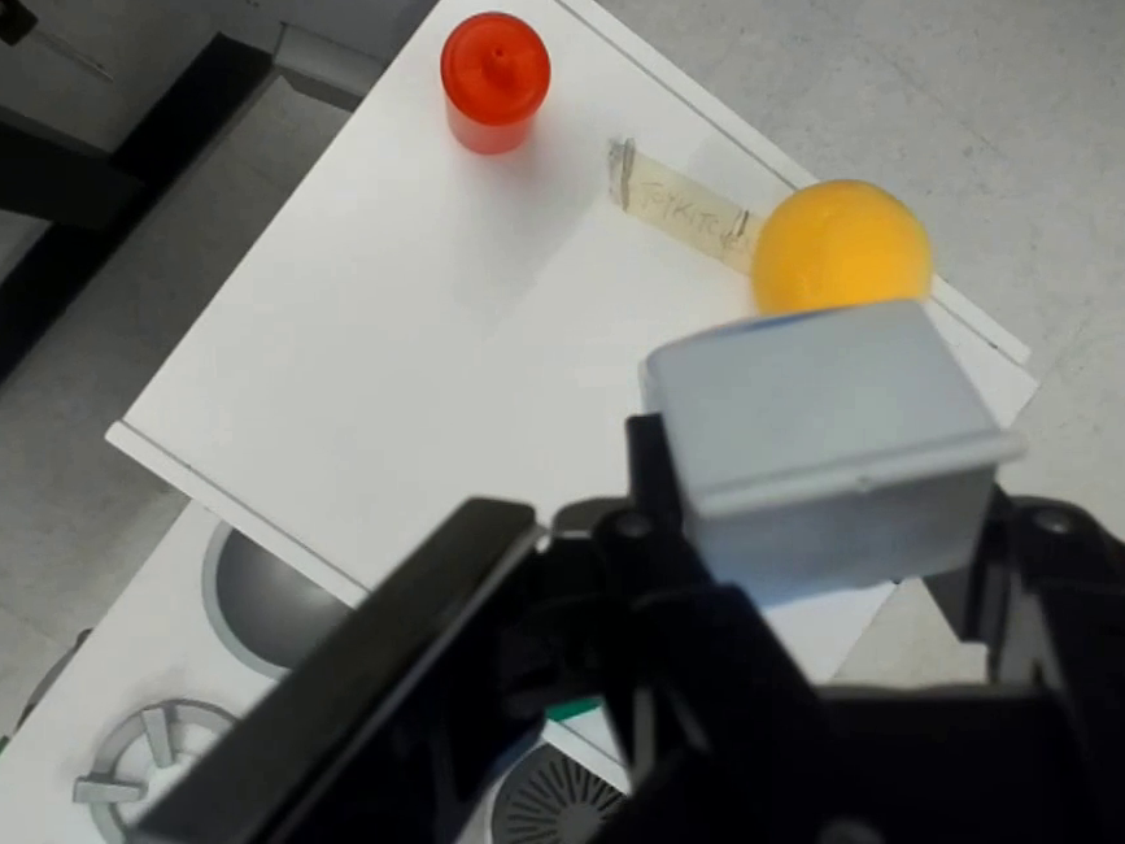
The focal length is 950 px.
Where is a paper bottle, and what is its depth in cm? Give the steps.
Location: (820, 427)
Edge pixels: (678, 483), (993, 412)
Size in pixels = √((993 − 678)² + (483 − 412)²) = 323 px
Actual size ≈ 4.7 cm
Depth = focal length × actual size ÷ size in pixels = 950 × 4.7 ÷ 323 = 13.8 cm
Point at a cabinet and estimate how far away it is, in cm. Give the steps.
Location: (353, 362)
Edge pixels: (286, 562), (667, 62)
Size in pixels = √((667 − 286)² + (562 − 62)²) = 629 px
Actual size ≈ 25.3 cm
Depth = focal length × actual size ÷ size in pixels = 950 × 25.3 ÷ 629 = 38.2 cm
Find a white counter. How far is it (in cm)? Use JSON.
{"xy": [148, 648], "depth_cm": 74.6}
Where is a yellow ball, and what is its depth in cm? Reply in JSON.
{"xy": [841, 239], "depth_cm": 34.3}
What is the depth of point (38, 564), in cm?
115.0
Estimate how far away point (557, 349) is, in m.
0.39
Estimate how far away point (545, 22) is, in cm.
38.3
